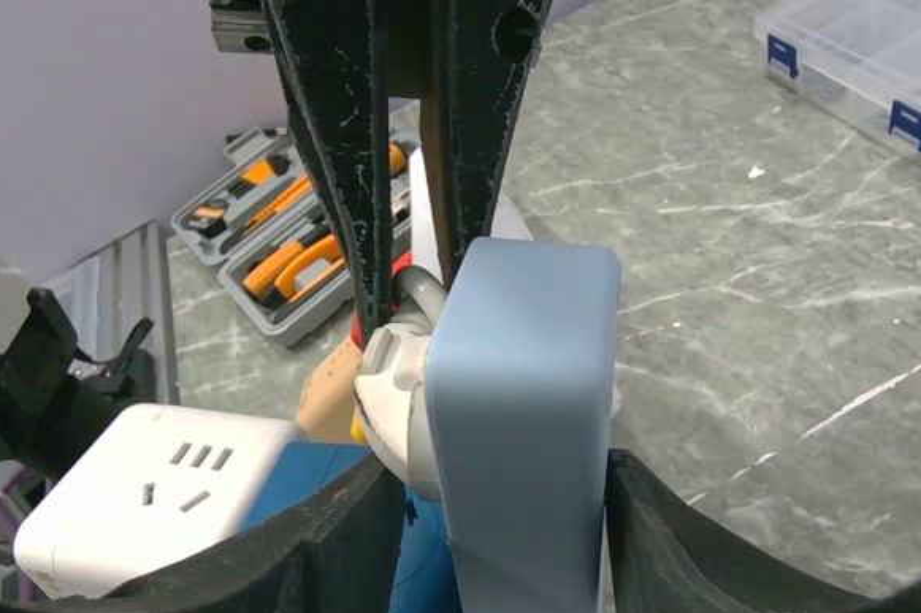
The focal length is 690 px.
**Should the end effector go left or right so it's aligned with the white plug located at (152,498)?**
Left.

